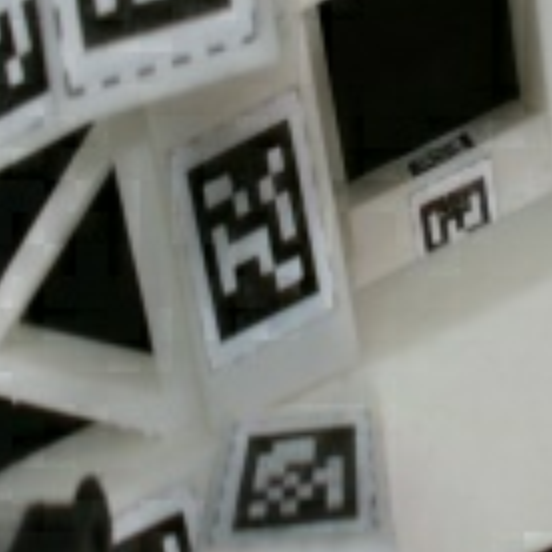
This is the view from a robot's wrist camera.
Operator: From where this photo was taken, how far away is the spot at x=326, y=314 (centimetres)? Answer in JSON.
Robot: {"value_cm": 12.4}
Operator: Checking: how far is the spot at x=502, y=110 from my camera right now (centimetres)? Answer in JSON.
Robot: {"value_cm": 20.8}
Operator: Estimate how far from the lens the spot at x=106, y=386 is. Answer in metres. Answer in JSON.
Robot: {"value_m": 0.140}
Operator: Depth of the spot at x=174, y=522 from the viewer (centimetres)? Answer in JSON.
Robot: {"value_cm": 13.3}
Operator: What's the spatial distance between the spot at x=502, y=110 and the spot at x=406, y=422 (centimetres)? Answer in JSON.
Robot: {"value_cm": 10.9}
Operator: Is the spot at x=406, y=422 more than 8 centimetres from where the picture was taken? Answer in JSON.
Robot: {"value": true}
